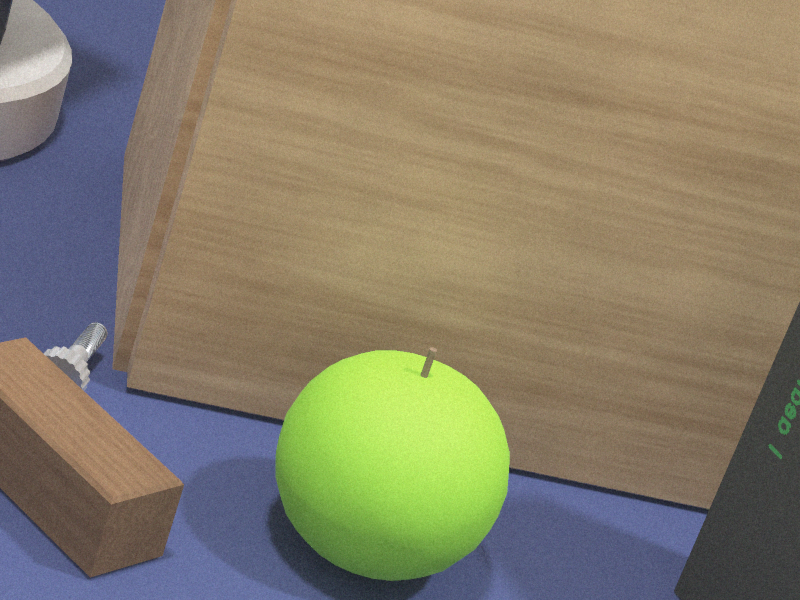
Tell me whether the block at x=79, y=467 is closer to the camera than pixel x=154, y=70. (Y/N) Y
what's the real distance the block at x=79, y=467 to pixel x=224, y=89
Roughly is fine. 0.14 m
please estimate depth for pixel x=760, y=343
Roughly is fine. 0.85 m
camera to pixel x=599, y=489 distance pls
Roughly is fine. 0.88 m
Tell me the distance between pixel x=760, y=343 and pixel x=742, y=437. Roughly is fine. 0.06 m
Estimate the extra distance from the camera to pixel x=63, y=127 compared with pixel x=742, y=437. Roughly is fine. 0.20 m
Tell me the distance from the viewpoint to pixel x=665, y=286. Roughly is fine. 0.83 m
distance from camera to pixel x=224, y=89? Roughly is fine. 0.78 m
